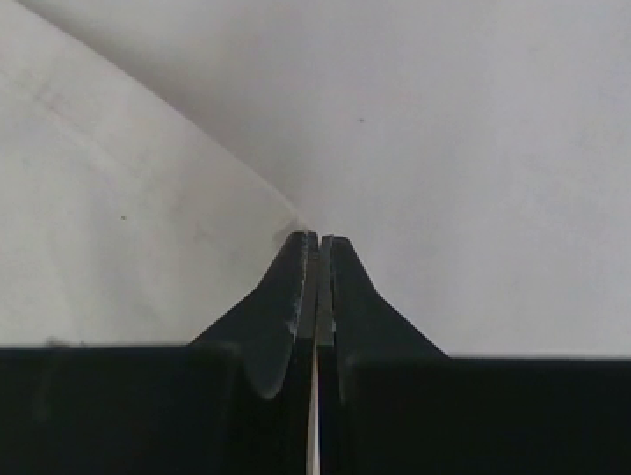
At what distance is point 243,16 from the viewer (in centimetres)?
18.8

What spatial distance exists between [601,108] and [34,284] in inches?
6.46

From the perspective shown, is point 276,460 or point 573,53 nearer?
point 276,460

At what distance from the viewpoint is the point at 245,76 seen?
0.621 feet

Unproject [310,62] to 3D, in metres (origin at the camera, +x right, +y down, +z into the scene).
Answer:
(-0.001, -0.049, 0.190)

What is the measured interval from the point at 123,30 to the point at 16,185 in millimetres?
51

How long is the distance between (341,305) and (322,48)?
10.7 centimetres

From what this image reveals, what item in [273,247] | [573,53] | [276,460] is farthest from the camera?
[573,53]

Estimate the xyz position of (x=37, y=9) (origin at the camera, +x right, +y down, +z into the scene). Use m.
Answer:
(-0.076, -0.062, 0.184)

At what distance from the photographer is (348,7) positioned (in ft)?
0.623

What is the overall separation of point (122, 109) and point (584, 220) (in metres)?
0.134

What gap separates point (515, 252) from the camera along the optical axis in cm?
20.0

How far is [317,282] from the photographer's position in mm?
117

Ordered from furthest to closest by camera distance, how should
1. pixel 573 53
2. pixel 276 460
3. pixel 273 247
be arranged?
pixel 573 53 → pixel 273 247 → pixel 276 460

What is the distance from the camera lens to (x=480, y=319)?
0.660 ft

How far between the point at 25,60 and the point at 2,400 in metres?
0.157

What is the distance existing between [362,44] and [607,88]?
0.074m

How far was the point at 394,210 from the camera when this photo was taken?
0.644 feet

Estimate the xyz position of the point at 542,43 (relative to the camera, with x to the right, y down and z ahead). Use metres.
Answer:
(0.066, -0.057, 0.195)

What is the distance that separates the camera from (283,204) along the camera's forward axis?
18.6cm

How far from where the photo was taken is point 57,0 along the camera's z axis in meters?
0.184

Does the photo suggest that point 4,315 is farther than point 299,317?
Yes

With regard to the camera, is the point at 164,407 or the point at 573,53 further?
the point at 573,53
